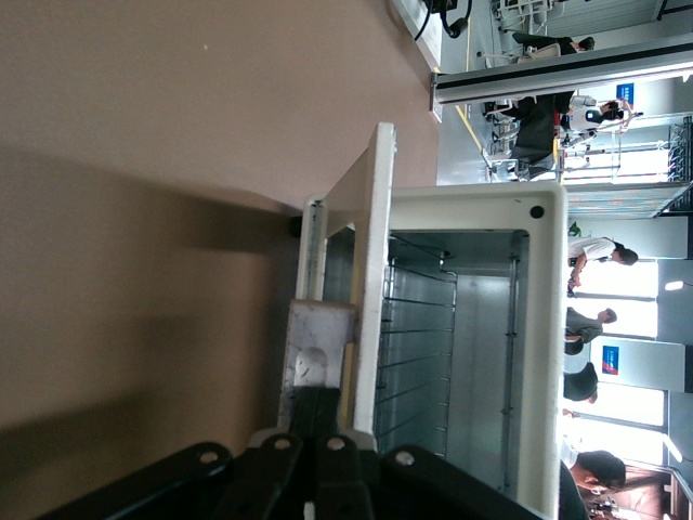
**Tell me how far it is between the silver bar handle at (314,341) and the point at (256,274). In millimetres, please. Return JSON.**
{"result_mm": 168}

**Is the point at (232,498) at a shallower depth than the silver bar handle at (314,341)? Return JSON.**
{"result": true}

**Tell me the distance from the viewpoint to the point at (141,107). In millimetres, please. Return JSON.**
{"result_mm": 226}

**What's the distance to the point at (222,322) from the camera position? In millimetres, please. Return JSON.**
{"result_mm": 285}

**Range to the point at (392,203)? In millimetres, please. Return JSON.**
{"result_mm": 287}

**depth from camera for the point at (412,247)
In millimetres, please. Return JSON.**
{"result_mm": 386}

**The point at (256,274) — depth? In millimetres, please. Return JSON.**
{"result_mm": 313}

**Kindly provide the distance between the point at (141,107) and the point at (222,322). In millimetres, please. Return JSON.**
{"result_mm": 141}

